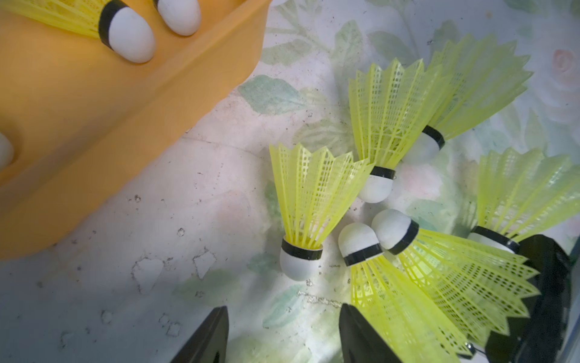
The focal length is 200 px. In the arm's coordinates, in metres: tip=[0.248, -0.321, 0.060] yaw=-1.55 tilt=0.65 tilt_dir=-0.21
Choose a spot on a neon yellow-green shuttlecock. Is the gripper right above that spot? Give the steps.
Neon yellow-green shuttlecock: pixel (395, 97)
Spot straight below the gripper: (271, 283)
Offset right in the picture: about 0.077 m
Offset up in the picture: about 0.116 m
Picture right, in the arm's axes = (cos(yaw), sin(yaw)) = (cos(-1.55), sin(-1.55)) = (0.021, -1.000)
Picture up, in the arm's axes = (-sin(yaw), cos(yaw)) = (1.000, 0.021)
Move = offset right * picture right + offset up * picture up = 0.077 * (0.021, -1.000) + 0.116 * (1.000, 0.021) = (0.118, -0.075) m
New position = tip + move = (0.248, -0.321) + (0.118, -0.075) = (0.366, -0.396) m
Length of the move = sqrt(0.118^2 + (-0.075)^2) = 0.140 m
Lined up (within 0.02 m)? 0.140 >= 0.02, so no
